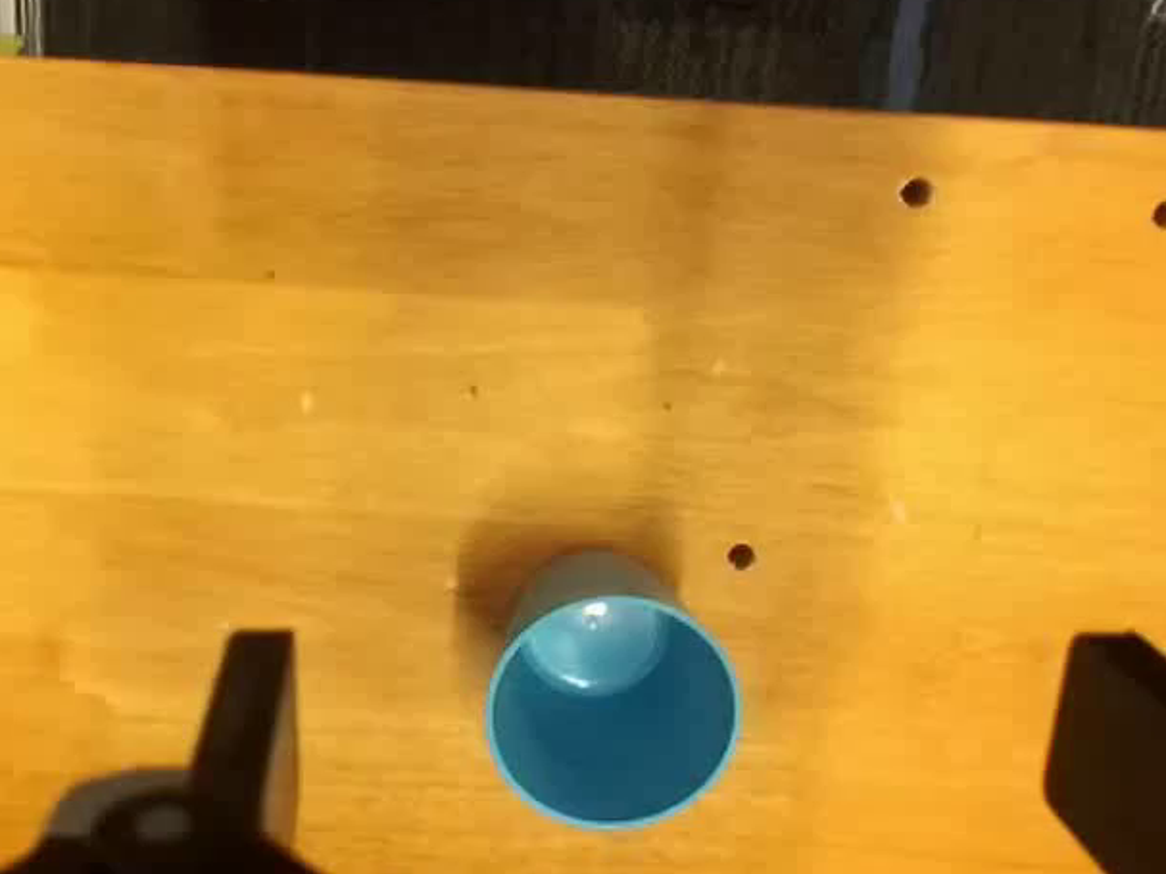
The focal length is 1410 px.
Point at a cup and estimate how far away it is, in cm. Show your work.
Position in the image: (611, 717)
Edges: (487, 719), (738, 704)
Size in the image = sqrt((738 - 487)^2 + (719 - 704)^2) = 251 px
Physical size ≈ 8.3 cm
Distance = focal length * physical size / size in the image = 1410 * 8.3 / 251 = 46.6 cm
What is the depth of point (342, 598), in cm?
51.4
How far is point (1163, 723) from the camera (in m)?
0.138
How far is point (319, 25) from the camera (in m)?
1.205
